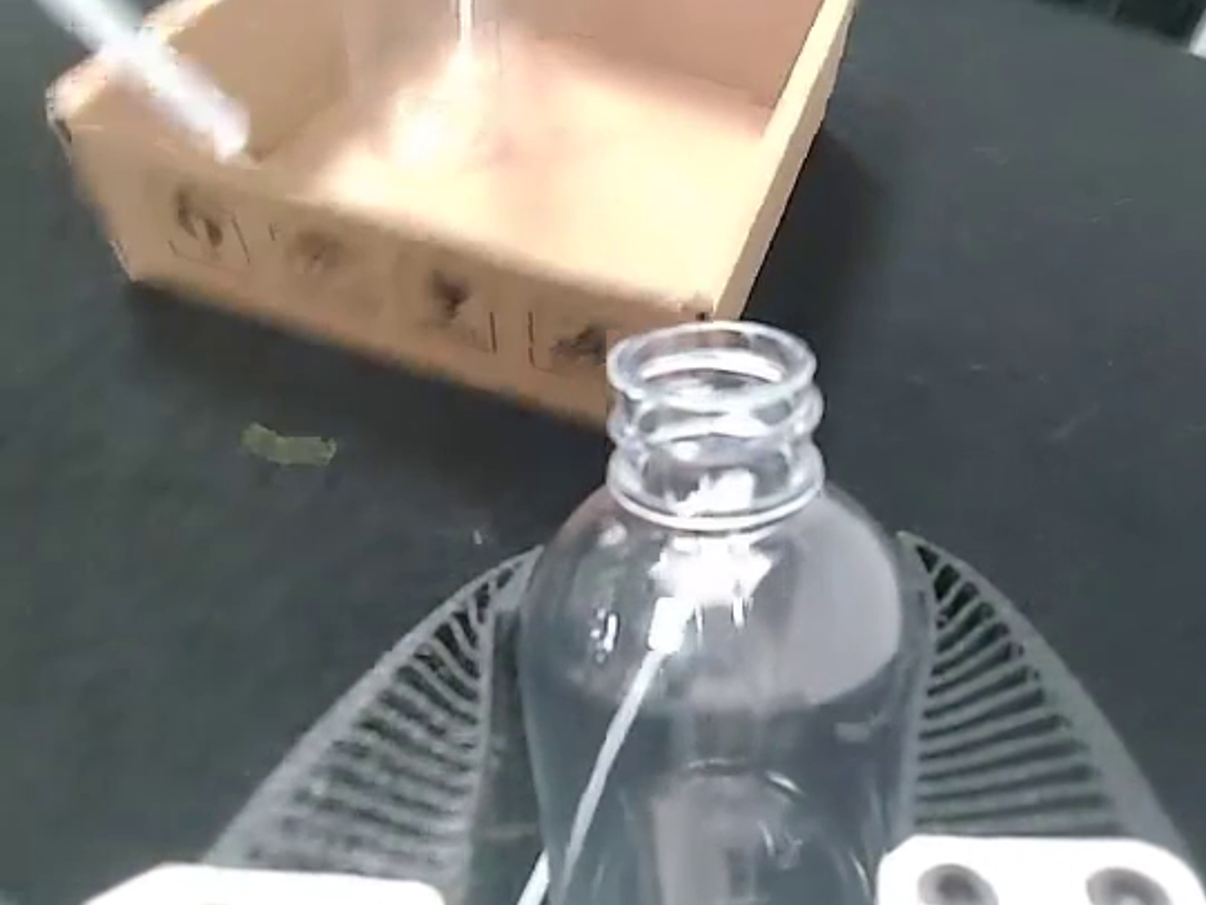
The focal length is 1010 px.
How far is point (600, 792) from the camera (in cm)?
10.0
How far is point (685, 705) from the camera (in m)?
0.095
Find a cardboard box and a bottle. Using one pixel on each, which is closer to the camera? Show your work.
Cardboard box: pixel (676, 45), depth ~ 31.7 cm
Bottle: pixel (725, 620), depth ~ 9.6 cm
Depths: 9.6 < 31.7
Closer: bottle
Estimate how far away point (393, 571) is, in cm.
21.5
